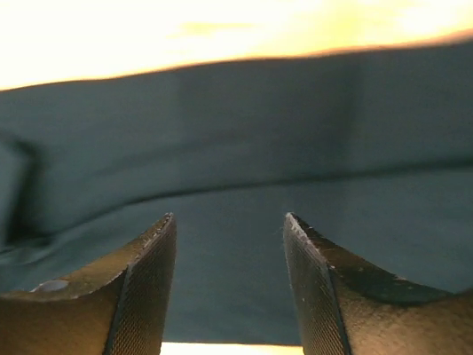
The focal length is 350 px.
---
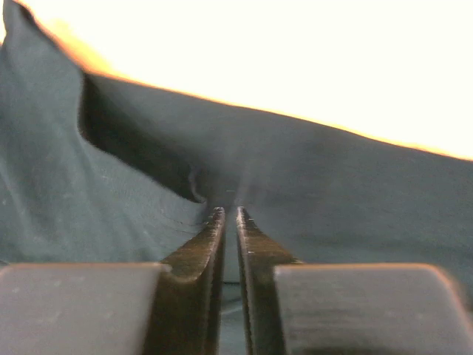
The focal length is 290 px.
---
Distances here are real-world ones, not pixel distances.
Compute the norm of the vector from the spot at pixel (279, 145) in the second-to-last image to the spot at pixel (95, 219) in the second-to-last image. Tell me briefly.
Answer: Roughly 15 cm.
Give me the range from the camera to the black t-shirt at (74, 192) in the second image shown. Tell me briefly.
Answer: 19 cm, roughly.
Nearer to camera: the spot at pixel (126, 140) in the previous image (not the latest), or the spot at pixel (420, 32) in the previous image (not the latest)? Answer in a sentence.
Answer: It looks like the spot at pixel (420, 32) in the previous image (not the latest) is nearer.
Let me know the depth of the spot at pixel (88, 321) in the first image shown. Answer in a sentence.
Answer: Its depth is about 6 cm.
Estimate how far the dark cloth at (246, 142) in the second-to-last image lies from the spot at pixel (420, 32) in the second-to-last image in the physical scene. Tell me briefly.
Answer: Straight line: 12 cm.
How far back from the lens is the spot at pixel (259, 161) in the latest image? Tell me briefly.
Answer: Somewhere near 17 cm.
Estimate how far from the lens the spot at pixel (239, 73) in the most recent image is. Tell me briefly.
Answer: Estimated at 17 cm.
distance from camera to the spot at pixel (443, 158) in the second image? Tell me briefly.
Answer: Depth: 15 cm.
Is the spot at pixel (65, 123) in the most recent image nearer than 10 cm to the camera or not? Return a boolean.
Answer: False
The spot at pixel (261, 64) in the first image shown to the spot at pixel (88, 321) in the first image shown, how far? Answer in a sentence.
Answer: That's roughly 18 cm.
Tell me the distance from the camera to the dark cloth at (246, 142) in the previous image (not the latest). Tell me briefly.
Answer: Depth: 22 cm.
